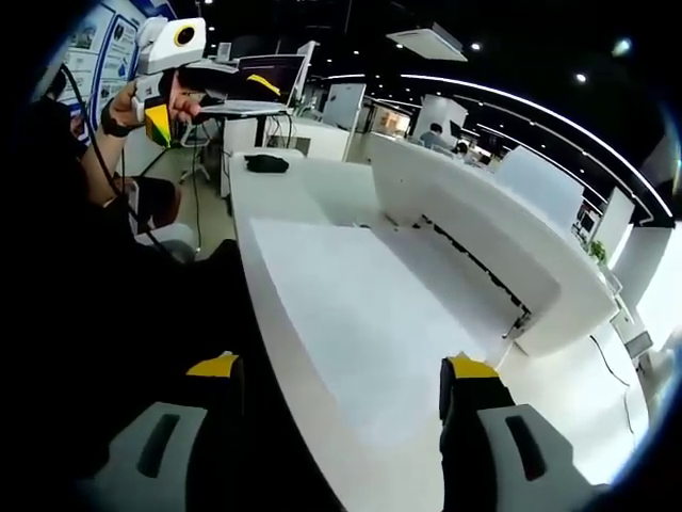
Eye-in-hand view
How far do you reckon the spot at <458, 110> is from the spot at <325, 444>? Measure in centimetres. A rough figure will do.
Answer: Looks like 572 cm.
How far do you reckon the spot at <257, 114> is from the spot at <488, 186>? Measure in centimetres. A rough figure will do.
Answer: Looks like 69 cm.
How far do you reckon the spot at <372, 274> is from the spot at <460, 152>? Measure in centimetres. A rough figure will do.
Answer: Looks like 327 cm.
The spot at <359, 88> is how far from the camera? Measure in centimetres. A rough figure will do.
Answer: I'd say 208 cm.
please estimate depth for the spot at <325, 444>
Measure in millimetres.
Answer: Depth: 109 mm.
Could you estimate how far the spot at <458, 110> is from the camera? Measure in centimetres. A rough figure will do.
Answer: About 377 cm from the camera.
